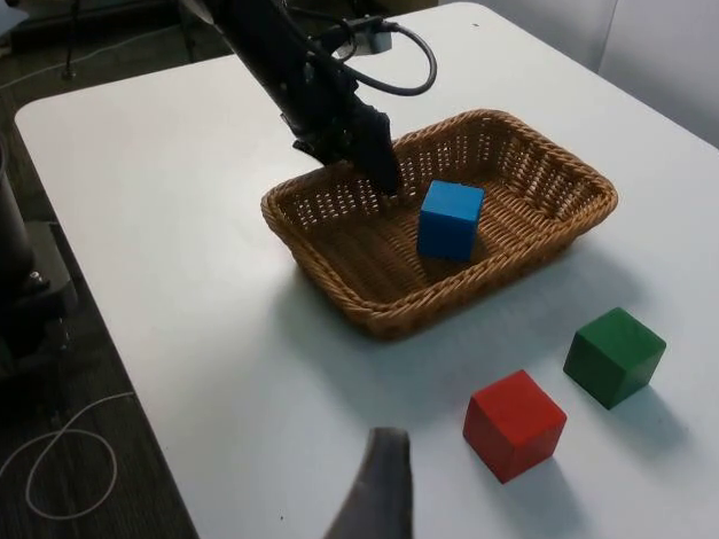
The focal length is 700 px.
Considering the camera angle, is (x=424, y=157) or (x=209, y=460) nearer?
(x=209, y=460)

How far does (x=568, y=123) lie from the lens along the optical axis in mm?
860

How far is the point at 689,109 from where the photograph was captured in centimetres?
90.6

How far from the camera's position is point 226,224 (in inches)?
27.65

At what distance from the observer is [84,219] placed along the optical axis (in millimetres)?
700

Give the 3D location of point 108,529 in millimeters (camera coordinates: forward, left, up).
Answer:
(1210, 435, -452)

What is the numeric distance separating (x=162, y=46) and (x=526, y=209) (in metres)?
2.038

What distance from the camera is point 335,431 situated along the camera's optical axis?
528 millimetres

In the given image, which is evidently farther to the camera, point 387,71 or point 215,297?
point 387,71

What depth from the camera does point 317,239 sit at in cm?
67.2

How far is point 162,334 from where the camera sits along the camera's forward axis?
0.594m

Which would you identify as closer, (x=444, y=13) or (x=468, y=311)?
(x=468, y=311)

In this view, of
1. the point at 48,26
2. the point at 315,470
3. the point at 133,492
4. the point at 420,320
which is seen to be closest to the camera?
the point at 315,470

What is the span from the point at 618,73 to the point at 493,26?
7.58 inches

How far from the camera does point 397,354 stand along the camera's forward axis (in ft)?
1.920

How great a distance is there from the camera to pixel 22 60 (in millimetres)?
2325

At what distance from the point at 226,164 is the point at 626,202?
1.419ft

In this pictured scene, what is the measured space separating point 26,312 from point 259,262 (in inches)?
8.32

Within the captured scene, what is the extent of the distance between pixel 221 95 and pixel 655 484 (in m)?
0.654

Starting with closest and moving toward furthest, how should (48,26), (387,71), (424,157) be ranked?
(424,157)
(387,71)
(48,26)

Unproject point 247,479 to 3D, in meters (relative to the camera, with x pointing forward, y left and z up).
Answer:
(0.496, 0.080, -0.150)

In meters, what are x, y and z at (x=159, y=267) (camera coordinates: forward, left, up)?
(0.653, 0.186, 0.001)

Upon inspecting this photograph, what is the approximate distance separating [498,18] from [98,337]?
3.409 ft
